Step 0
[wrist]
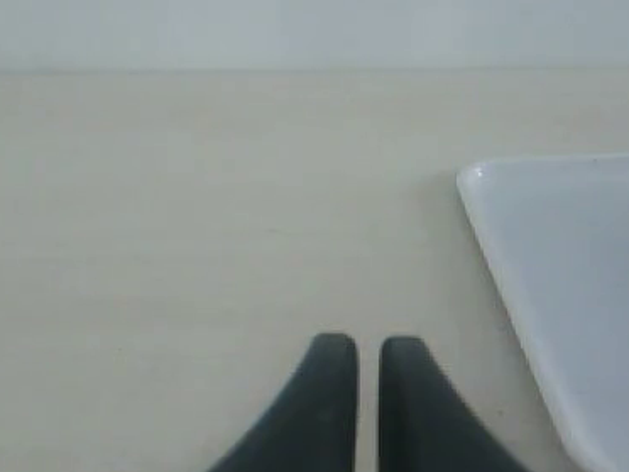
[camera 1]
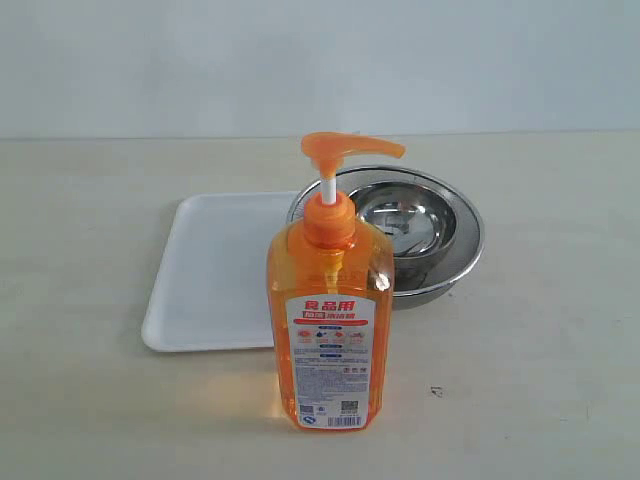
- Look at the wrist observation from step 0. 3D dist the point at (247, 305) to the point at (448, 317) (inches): 4.0
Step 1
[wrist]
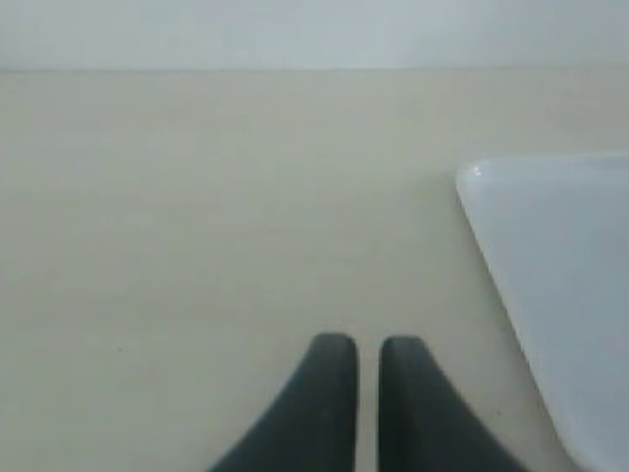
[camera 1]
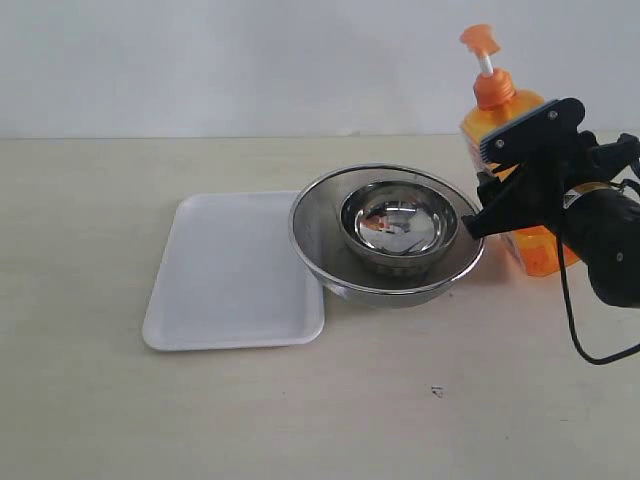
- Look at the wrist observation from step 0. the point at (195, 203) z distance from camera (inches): 19.8
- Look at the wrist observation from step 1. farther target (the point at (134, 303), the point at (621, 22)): point at (621, 22)
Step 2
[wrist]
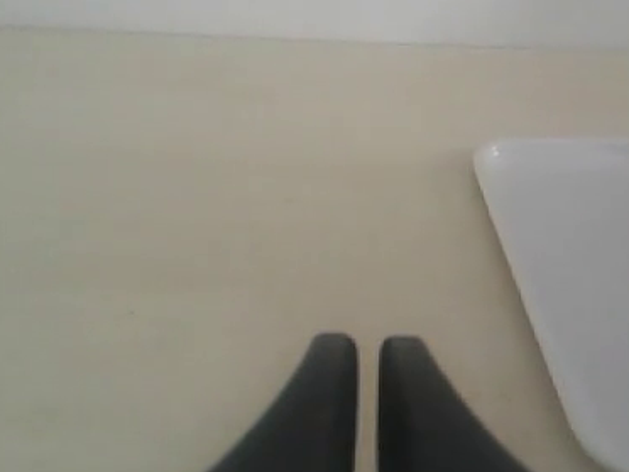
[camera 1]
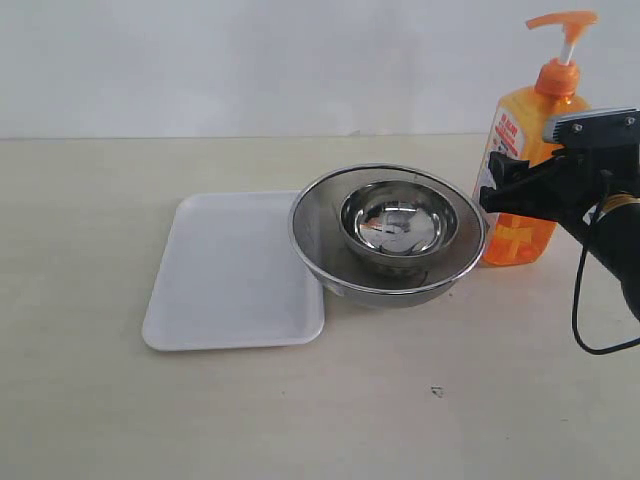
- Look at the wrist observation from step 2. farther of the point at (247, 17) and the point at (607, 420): point at (247, 17)
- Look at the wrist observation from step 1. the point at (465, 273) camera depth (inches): 17.2
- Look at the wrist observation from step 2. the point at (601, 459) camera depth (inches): 13.0
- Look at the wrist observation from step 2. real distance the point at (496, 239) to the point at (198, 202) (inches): 6.5
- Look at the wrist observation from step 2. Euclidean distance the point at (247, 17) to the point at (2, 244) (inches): 11.4
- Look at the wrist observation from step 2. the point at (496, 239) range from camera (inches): 17.6
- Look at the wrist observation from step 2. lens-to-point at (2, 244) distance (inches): 17.1
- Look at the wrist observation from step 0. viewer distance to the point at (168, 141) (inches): 22.5
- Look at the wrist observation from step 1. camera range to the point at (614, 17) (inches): 25.9
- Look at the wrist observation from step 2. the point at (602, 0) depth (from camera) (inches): 25.2
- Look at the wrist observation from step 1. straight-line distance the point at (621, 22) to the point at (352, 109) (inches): 9.5
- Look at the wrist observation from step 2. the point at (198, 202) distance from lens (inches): 18.4
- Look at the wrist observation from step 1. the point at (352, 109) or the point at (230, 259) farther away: point at (352, 109)
